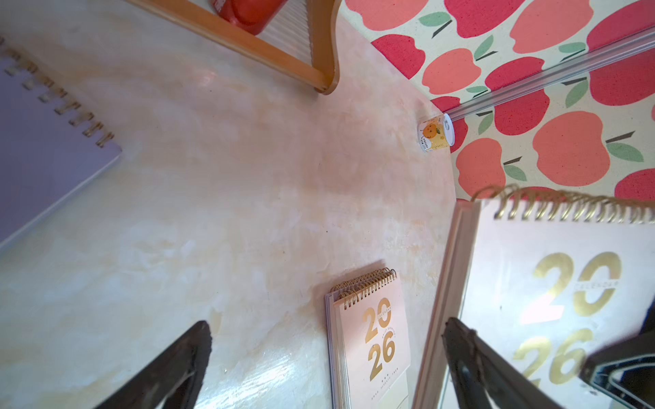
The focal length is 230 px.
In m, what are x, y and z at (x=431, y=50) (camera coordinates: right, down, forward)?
(0.260, -0.340, 0.554)

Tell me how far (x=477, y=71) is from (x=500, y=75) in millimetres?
86

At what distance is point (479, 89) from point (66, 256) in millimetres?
935

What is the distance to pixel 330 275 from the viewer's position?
0.301 m

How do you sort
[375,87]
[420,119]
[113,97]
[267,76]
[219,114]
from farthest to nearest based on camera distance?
[420,119] > [375,87] > [267,76] > [219,114] > [113,97]

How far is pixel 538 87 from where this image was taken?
659 millimetres

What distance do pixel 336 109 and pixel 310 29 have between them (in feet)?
0.361

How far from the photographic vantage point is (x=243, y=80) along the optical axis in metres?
0.250

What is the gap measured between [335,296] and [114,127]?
0.854 feet

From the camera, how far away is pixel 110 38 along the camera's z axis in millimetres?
175

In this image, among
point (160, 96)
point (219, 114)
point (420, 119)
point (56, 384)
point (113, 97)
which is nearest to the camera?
point (56, 384)

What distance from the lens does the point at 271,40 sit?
11.12 inches

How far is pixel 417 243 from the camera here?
491 millimetres

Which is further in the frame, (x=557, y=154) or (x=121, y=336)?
(x=557, y=154)

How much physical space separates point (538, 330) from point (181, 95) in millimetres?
312

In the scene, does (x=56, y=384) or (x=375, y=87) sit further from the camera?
(x=375, y=87)

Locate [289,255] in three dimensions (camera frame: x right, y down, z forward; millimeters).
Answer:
(-39, 58, 260)

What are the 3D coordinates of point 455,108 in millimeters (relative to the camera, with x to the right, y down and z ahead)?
(460, -301, 798)

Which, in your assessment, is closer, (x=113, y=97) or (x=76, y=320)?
(x=76, y=320)

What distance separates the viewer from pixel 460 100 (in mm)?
760

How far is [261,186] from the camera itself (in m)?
0.247

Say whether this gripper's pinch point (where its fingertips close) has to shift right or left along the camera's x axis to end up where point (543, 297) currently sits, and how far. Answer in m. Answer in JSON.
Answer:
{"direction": "right", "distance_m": 0.129}

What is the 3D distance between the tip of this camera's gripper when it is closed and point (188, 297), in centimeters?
14.5

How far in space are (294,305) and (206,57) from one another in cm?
25.8

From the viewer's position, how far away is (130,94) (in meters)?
0.178

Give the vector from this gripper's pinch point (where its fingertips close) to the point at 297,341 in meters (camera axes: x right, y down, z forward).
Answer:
(-0.029, 0.095, 0.157)

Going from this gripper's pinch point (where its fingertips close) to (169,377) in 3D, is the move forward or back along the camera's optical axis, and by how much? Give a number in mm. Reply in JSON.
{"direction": "back", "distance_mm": 24}
